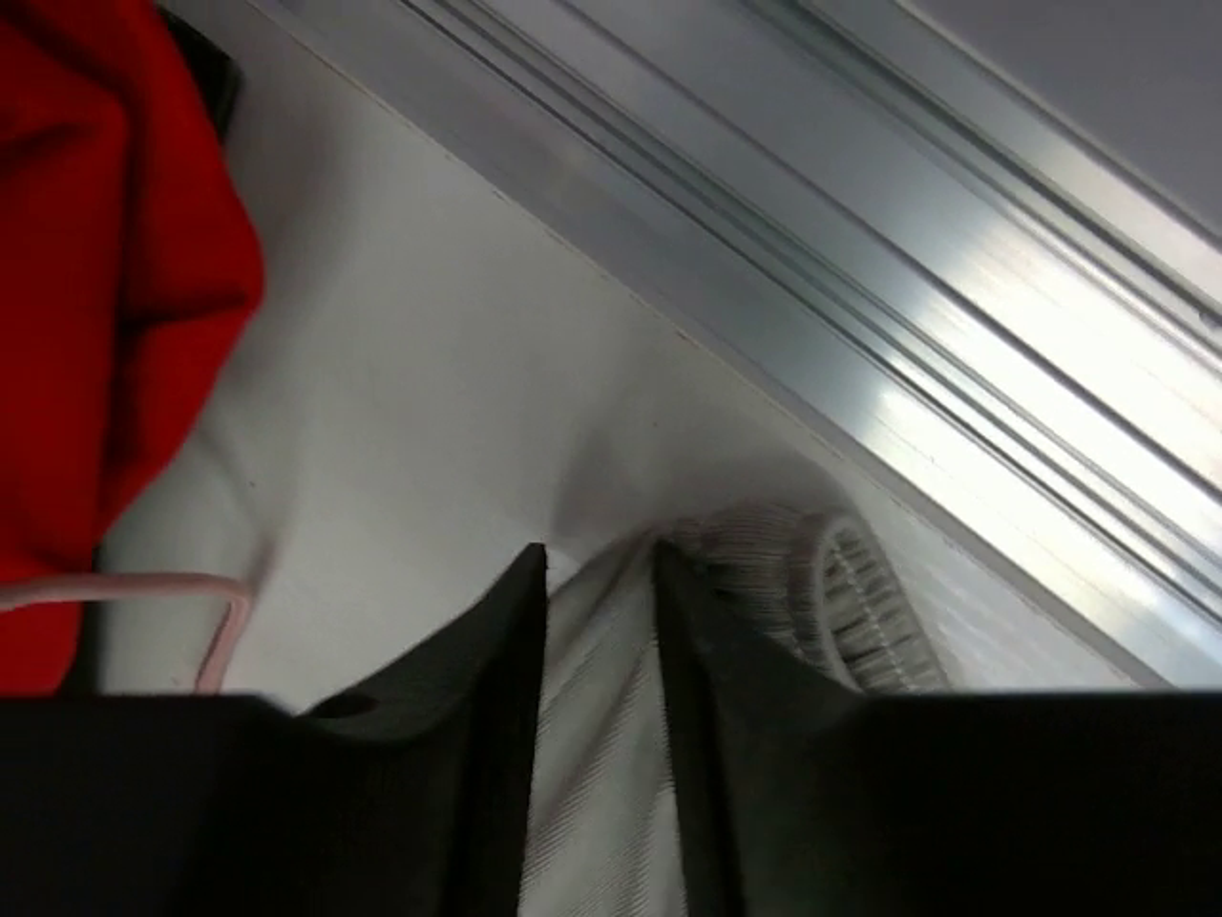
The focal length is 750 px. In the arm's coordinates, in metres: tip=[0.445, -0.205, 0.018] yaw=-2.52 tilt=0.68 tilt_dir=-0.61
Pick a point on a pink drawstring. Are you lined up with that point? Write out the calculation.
Pink drawstring: pixel (73, 587)
Going straight down, the gripper lands at: (606, 552)
Error right in the picture ≈ -0.078 m
Error up in the picture ≈ 0.006 m (measured parallel to the ground, though from here the point appears below the landing spot)
Picture right, in the arm's axes = (cos(yaw), sin(yaw)) = (cos(-2.52), sin(-2.52)) = (-0.813, -0.582)
Picture up, in the arm's axes = (-sin(yaw), cos(yaw)) = (0.582, -0.813)
Move = error right × picture right + error up × picture up = -0.078 × (-0.813, -0.582) + 0.006 × (0.582, -0.813) = (0.067, 0.041) m
Target = tip + move = (0.445, -0.205) + (0.067, 0.041) = (0.512, -0.164) m
Length of the move = √(0.067² + 0.041²) = 0.079 m
Lined up (within 0.02 m)? 0.079 ≥ 0.02, so no
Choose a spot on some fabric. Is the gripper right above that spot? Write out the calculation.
Fabric: pixel (128, 249)
Going straight down, the gripper lands at: (606, 552)
Error right in the picture ≈ -0.058 m
Error up in the picture ≈ 0.060 m
Picture right, in the arm's axes = (cos(yaw), sin(yaw)) = (cos(-2.52), sin(-2.52)) = (-0.813, -0.582)
Picture up, in the arm's axes = (-sin(yaw), cos(yaw)) = (0.582, -0.813)
Move = error right × picture right + error up × picture up = -0.058 × (-0.813, -0.582) + 0.060 × (0.582, -0.813) = (0.082, -0.015) m
Target = tip + move = (0.445, -0.205) + (0.082, -0.015) = (0.527, -0.220) m
Length of the move = √(0.082² + (-0.015)²) = 0.083 m
Lined up (within 0.02 m)? 0.083 ≥ 0.02, so no
